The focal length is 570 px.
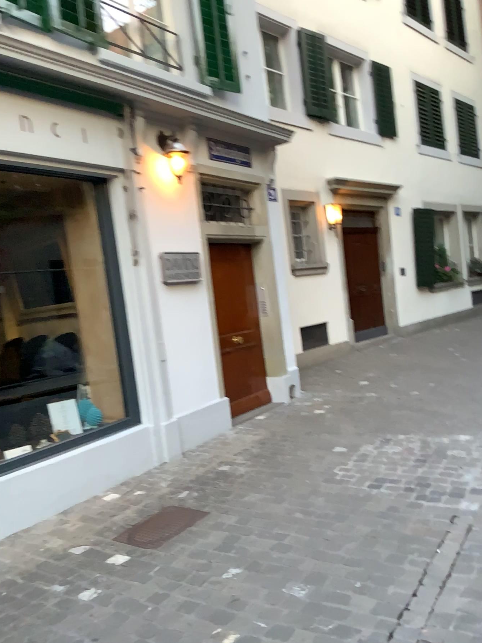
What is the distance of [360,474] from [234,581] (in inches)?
58.7

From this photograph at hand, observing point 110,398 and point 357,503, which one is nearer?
point 357,503

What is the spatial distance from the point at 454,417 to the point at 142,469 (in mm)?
2702

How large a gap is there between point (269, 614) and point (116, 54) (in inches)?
156

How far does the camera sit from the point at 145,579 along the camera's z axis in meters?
2.86

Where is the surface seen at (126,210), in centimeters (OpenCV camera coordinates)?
(-93, -90, 466)

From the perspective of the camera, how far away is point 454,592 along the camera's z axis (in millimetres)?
2447

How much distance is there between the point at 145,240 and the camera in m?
4.79

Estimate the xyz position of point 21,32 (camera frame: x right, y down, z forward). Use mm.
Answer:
(-1436, -1889, 3734)

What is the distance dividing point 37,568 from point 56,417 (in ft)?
5.69

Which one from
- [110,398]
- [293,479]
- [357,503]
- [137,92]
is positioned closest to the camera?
[357,503]

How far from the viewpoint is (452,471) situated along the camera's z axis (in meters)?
3.82

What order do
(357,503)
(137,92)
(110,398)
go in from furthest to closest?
(110,398) > (137,92) > (357,503)

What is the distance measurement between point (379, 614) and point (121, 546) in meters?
1.54

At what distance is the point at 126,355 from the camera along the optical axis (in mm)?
4689

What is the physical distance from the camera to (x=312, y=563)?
2.83 m

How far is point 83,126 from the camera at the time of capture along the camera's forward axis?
14.0ft

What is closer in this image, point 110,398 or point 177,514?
point 177,514

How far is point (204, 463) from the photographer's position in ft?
15.0

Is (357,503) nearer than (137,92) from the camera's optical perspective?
Yes

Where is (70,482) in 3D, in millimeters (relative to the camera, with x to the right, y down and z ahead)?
(-1202, 1129, 4026)

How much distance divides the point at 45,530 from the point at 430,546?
7.56 ft

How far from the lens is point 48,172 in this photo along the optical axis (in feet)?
14.2
